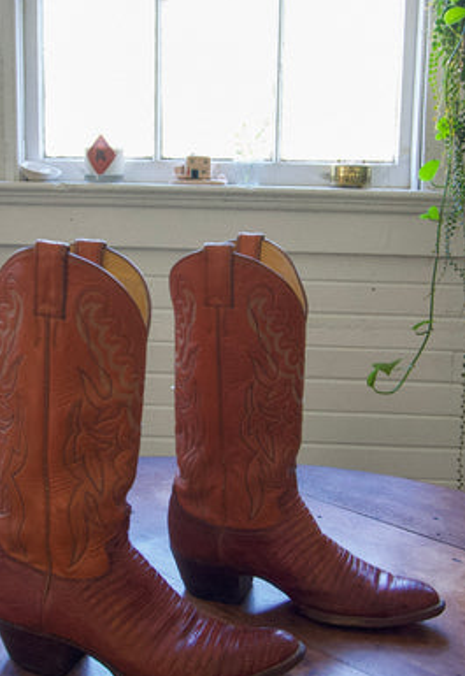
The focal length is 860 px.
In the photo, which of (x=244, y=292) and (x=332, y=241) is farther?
(x=332, y=241)

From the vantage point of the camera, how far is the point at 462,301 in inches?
94.9

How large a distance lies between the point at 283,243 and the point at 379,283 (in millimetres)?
289

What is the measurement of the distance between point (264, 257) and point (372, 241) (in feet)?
4.32

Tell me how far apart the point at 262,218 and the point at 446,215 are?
487 mm

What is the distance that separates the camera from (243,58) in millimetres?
2517

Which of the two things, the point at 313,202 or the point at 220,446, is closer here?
the point at 220,446

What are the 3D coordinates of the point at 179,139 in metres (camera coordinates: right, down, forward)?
(-0.16, -0.58, 2.55)

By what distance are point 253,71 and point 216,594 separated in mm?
1841

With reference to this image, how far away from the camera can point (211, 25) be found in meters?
2.51

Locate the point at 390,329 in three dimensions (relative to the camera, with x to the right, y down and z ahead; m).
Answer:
(0.44, -0.02, 2.43)

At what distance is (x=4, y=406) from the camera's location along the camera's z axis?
87 centimetres

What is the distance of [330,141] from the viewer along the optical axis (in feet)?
8.35

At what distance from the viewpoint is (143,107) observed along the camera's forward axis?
8.33 feet

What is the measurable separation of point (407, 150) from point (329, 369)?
67cm

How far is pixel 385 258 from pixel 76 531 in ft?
5.62

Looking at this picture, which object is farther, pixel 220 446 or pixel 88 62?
pixel 88 62

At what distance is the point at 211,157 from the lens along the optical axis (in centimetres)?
251

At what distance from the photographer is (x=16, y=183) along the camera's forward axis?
2.37 m

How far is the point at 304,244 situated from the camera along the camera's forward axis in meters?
2.39

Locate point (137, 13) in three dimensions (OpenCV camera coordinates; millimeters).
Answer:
(-273, -925, 2512)
